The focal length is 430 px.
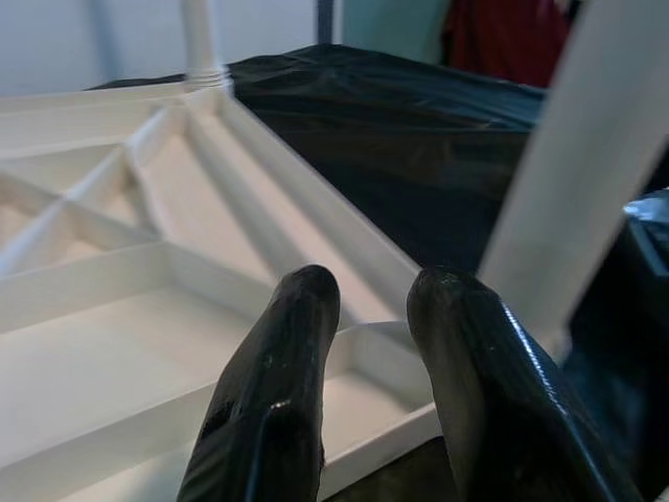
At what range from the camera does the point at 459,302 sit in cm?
7.5

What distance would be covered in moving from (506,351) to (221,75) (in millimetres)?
456

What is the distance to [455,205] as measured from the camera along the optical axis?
1.089 feet

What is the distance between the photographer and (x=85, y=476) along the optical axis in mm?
125

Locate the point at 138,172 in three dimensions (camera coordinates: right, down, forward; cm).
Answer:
(-13.9, -5.5, 28.9)

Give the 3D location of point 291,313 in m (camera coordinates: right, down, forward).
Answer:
(-0.009, 0.011, 0.076)

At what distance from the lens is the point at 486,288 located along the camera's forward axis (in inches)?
3.07

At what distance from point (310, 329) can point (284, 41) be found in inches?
33.75

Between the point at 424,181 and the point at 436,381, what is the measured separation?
0.989 feet

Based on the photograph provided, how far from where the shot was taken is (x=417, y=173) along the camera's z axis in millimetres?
378

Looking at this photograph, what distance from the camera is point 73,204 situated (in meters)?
0.236

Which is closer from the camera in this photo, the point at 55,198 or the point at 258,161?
the point at 55,198

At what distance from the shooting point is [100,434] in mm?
122

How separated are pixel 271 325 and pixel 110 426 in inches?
3.34

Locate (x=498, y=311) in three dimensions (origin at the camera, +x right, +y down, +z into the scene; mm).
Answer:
(26, 10, 70)

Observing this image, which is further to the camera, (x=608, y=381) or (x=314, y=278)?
(x=608, y=381)

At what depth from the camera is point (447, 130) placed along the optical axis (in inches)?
18.16

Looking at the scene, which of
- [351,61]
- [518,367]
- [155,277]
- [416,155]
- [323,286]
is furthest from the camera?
[351,61]

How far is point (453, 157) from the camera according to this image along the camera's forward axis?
0.408 metres

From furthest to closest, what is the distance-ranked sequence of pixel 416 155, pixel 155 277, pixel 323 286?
pixel 416 155 > pixel 155 277 > pixel 323 286

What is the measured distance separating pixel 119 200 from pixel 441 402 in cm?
26.2
